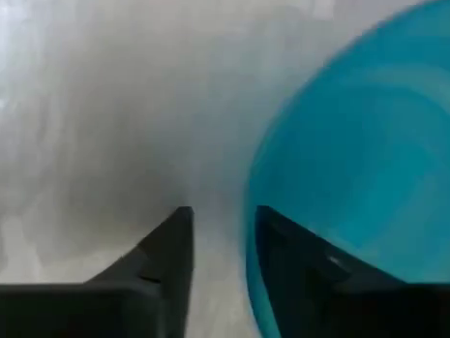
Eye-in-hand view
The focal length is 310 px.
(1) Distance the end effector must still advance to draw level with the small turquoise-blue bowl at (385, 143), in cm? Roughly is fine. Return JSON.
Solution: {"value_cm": 2}
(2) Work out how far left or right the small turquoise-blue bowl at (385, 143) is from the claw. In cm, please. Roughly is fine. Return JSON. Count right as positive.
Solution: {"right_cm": 6}
